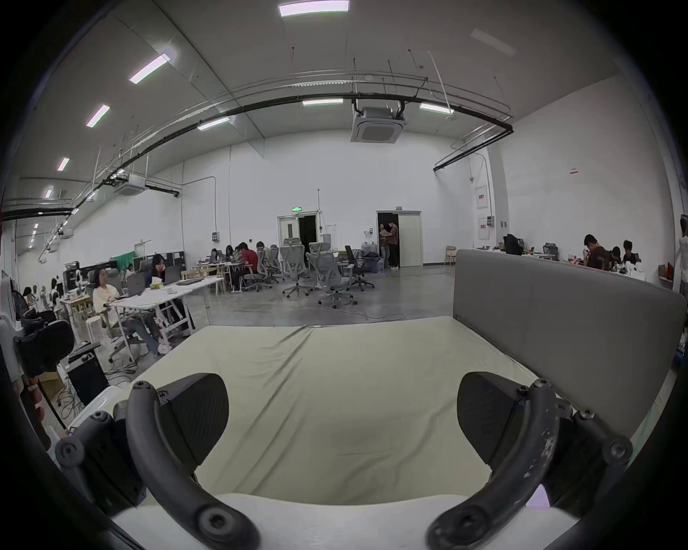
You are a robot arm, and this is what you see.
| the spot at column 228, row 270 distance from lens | 193.6 in |
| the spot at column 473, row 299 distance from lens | 45.1 in |
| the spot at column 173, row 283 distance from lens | 78.1 in |
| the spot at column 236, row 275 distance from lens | 191.4 in |
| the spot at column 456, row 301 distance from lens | 53.8 in |
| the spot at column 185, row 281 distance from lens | 79.4 in |
